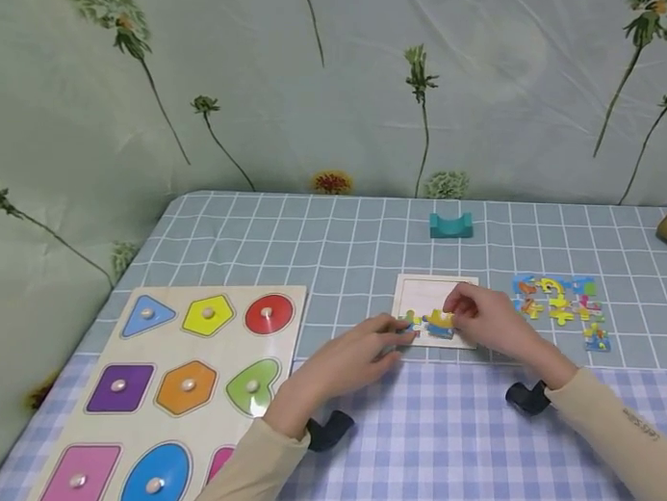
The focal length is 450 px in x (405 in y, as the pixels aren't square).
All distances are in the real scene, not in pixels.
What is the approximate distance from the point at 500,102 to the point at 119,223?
1.872 ft

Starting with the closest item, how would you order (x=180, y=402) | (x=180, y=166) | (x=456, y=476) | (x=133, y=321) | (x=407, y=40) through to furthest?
(x=456, y=476)
(x=407, y=40)
(x=180, y=402)
(x=133, y=321)
(x=180, y=166)

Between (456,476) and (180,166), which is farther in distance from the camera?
(180,166)

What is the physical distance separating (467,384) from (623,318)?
0.22m

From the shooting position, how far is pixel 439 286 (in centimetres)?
59.5

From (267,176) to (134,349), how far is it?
1.098ft

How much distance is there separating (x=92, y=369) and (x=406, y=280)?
0.38 m

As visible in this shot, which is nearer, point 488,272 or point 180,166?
point 488,272

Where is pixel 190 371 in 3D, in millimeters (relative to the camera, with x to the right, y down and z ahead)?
(-155, 151, 581)

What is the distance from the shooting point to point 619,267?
55.5cm

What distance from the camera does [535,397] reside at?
17.29 inches

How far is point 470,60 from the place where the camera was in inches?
20.01

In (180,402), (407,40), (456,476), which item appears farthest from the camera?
(180,402)

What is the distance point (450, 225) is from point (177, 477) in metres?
0.44

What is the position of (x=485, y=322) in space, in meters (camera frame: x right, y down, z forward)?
(0.160, 0.087, 0.464)

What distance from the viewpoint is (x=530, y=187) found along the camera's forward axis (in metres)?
0.66

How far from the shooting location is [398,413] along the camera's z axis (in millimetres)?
509

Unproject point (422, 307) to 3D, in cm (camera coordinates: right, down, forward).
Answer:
(11.4, 8.2, 57.9)

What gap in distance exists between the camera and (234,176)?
2.612ft

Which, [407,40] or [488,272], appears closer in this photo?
[407,40]

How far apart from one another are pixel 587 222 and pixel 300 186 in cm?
47.3

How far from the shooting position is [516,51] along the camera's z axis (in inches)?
19.40

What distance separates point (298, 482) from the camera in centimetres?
48.9
